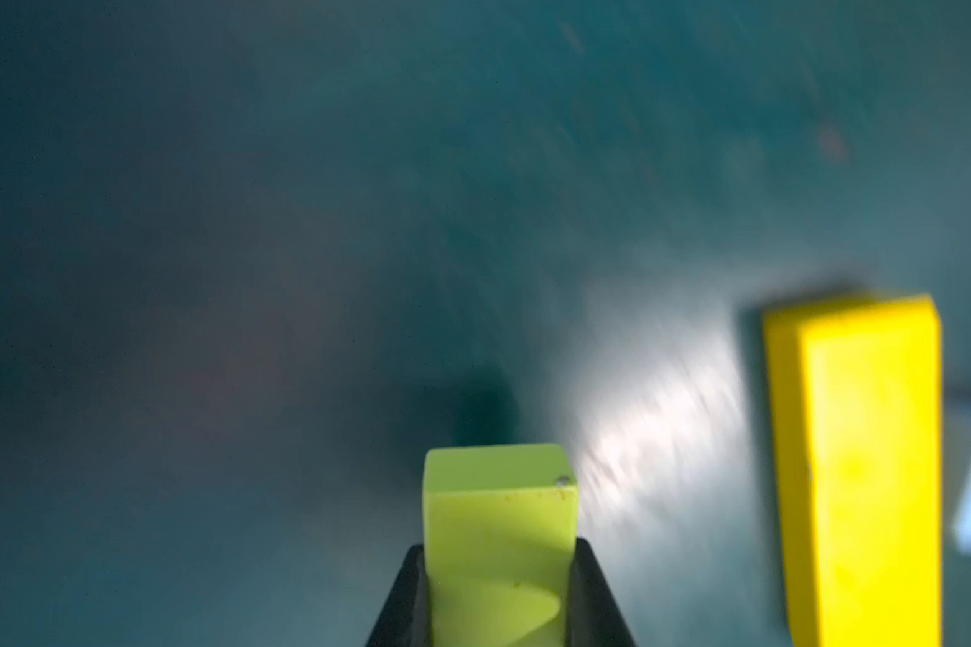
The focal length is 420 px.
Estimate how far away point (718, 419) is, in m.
0.109
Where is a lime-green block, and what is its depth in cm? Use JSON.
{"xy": [498, 495], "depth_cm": 7.8}
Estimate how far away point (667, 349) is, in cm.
10.6
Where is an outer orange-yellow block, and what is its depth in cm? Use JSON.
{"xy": [855, 350], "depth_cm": 9.3}
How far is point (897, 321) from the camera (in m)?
0.092
